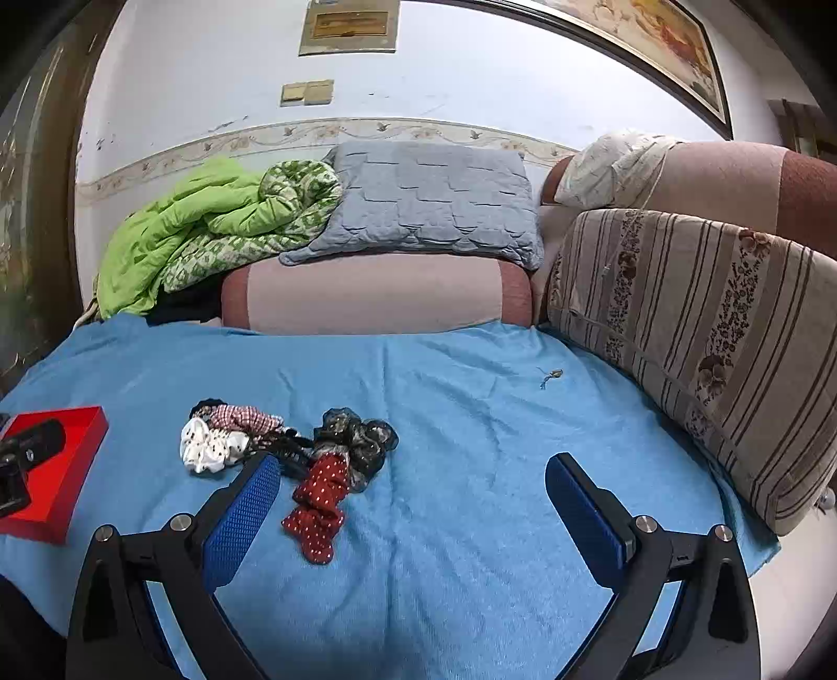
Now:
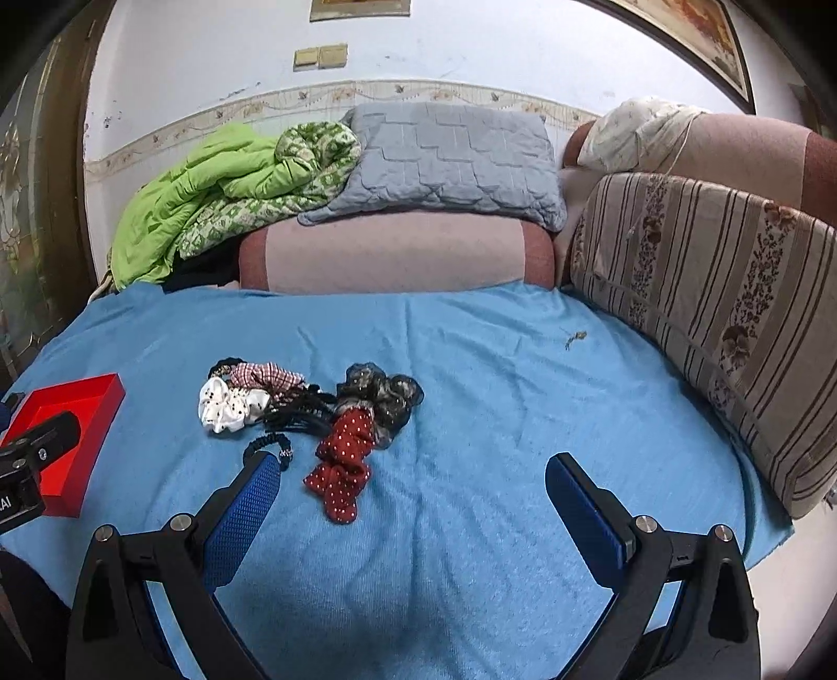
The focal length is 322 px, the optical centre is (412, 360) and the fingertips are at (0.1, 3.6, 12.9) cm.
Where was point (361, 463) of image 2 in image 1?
[335, 509]
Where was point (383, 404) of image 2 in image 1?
[358, 449]
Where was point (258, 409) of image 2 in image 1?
[238, 451]
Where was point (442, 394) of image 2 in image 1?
[417, 437]
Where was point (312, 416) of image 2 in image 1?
[290, 459]
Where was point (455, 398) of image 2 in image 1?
[430, 441]
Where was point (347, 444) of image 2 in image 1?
[321, 490]
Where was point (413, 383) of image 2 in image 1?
[387, 428]
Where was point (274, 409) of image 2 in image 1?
[253, 451]
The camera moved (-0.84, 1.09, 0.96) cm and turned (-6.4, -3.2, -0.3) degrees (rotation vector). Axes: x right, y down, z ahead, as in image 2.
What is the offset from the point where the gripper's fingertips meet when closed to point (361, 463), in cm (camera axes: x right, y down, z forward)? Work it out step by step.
Match in image 1: (335, 509)
Lens distortion: too large to triangulate
Depth by eye ≈ 23.9 cm
Right of the camera ≈ -4.0 cm
Down from the camera ≈ 8.0 cm
From the fingertips = (right, down, depth) − fingertips = (-4.0, 8.0, 23.9) − (0.1, 3.6, 12.9) = (-4.1, 4.4, 11.0) cm
Between the fingers? no
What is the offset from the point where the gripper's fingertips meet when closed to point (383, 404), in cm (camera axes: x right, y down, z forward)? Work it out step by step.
Match in image 1: (358, 449)
Lens distortion: small
Corrected for the turn = (358, 449) rotated by (6.4, 3.2, 0.3) degrees = (377, 411)
Disparity in y = 411 − 404 = 7 px, too small to triangulate
Depth by eye ≈ 31.9 cm
Right of the camera = (x − centre x) × depth / focal length = (383 − 412) × 31.9 / 322 = -2.9 cm
Down from the camera = (y − centre y) × depth / focal length = (404 − 360) × 31.9 / 322 = 4.4 cm
From the fingertips = (right, down, depth) − fingertips = (-2.9, 4.4, 31.9) − (0.1, 3.6, 12.9) = (-3.0, 0.8, 19.0) cm
Between the fingers? no
